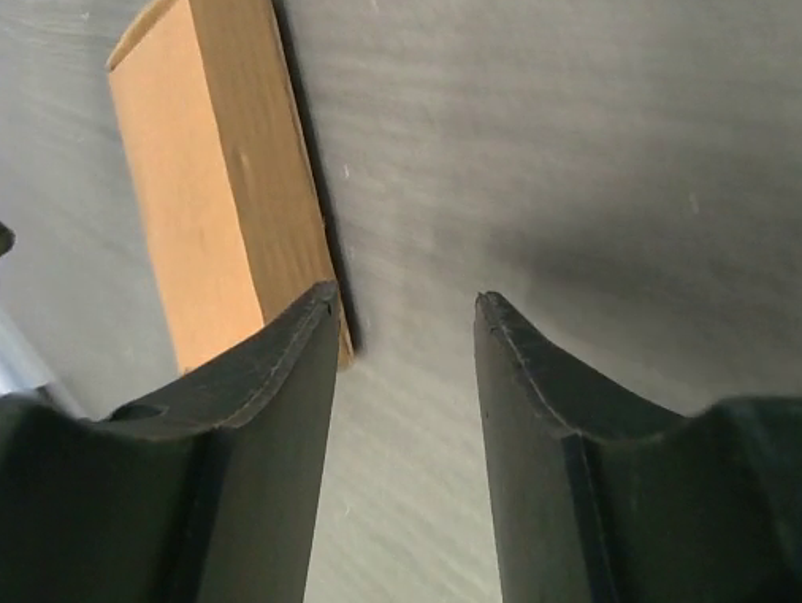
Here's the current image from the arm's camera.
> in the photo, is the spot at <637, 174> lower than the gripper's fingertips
no
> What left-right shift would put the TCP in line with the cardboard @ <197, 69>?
left: 6.4 centimeters
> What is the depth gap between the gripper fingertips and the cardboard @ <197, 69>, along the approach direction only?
7.6 centimeters
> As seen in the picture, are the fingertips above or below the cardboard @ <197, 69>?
below
